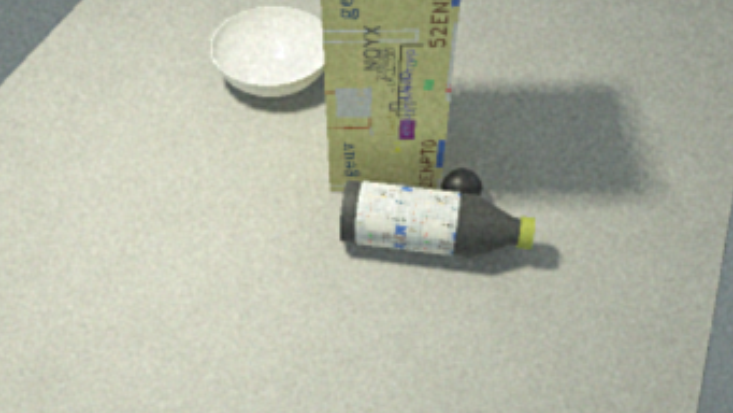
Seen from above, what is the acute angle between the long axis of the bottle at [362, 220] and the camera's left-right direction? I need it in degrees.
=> 9°
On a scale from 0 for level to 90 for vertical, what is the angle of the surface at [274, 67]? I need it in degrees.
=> 2°
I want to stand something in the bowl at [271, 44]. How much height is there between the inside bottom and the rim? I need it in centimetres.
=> 4.4 cm
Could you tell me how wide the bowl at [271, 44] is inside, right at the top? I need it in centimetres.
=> 12.8 cm
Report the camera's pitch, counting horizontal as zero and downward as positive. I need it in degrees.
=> 49°
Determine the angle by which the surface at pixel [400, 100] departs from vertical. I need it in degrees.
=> 0°
